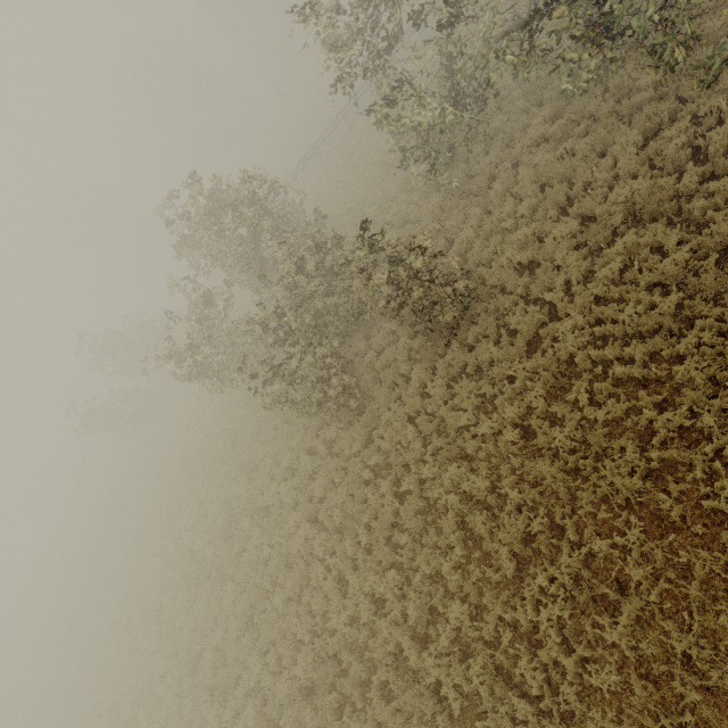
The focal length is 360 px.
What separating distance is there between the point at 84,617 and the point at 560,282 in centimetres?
2949

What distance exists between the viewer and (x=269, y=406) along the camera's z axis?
11516 mm

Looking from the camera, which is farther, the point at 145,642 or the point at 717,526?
the point at 145,642

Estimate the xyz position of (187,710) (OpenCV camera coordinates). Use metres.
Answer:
(-5.76, 11.27, 11.84)

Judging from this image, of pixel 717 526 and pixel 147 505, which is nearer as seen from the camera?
pixel 717 526

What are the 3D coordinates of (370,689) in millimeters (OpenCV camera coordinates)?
(144, 7526, 8406)

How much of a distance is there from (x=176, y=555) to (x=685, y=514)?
19.1m

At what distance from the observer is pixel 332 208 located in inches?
869

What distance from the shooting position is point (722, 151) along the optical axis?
310 inches

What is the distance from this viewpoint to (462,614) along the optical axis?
757 centimetres

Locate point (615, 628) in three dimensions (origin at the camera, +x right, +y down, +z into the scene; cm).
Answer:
(407, 427, 588)

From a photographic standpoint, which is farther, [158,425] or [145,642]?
[158,425]

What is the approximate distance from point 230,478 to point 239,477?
69 centimetres

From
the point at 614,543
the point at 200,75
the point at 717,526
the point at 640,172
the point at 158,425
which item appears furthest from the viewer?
the point at 200,75

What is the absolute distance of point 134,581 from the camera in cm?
1856

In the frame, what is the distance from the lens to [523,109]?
13.7m

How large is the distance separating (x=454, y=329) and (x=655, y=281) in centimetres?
448

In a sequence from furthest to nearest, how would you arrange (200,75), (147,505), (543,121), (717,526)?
(200,75) > (147,505) > (543,121) > (717,526)

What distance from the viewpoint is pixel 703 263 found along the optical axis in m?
7.15
